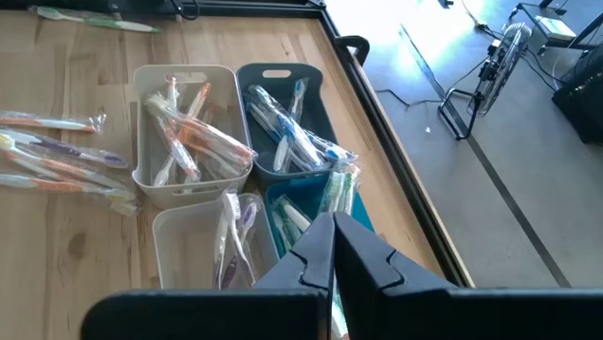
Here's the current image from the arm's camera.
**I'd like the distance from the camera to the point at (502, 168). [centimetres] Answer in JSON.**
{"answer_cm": 180.6}

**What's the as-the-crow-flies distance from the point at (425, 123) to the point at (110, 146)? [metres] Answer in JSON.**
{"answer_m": 1.779}

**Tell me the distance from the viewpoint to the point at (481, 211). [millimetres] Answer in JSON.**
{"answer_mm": 1601}

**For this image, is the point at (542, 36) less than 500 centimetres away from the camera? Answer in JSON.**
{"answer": true}

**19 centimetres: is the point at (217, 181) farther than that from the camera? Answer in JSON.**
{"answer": true}

